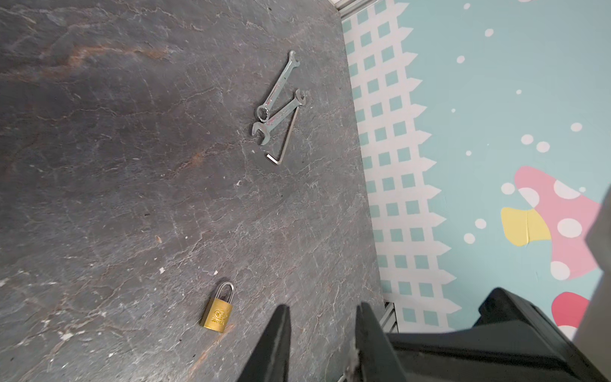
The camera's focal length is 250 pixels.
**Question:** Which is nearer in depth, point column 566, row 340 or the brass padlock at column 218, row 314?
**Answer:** point column 566, row 340

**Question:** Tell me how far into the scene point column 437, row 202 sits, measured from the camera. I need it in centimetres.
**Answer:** around 55.6 centimetres

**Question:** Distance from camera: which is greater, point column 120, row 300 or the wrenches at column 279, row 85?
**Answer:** the wrenches at column 279, row 85

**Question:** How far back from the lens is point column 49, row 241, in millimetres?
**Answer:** around 182 millimetres

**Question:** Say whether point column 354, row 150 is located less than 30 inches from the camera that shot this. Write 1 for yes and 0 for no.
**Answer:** 1

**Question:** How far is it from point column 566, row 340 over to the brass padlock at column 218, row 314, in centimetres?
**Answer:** around 25.5 centimetres

